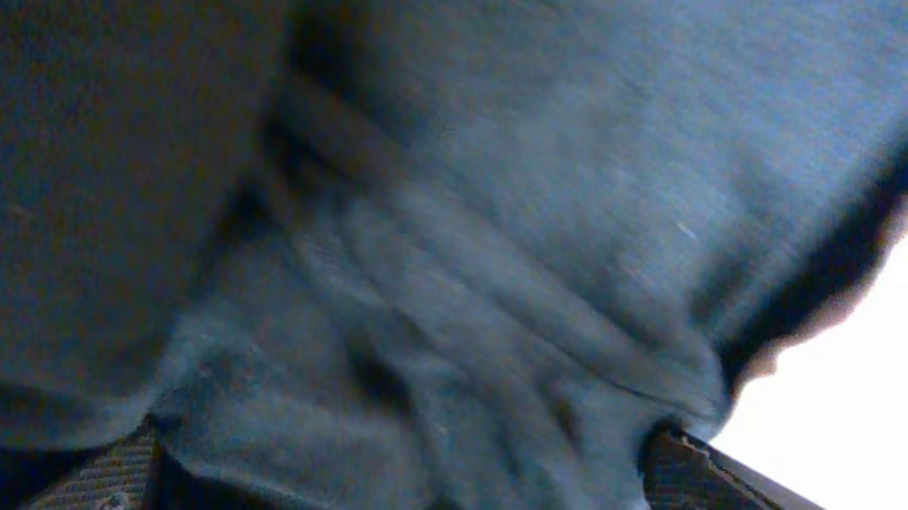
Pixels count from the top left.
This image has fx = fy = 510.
How far in the gripper's pointing direction does the black garment at pixel [571, 157] lie beyond the fingertips (cm)?
1.1 cm
What vertical correction in the tool frame aligns the tool tip with the black garment at pixel [571, 157] (cm)?
Up 5.2 cm
The black garment at pixel [571, 157] sits on which side of the fingers, left or right?
Right
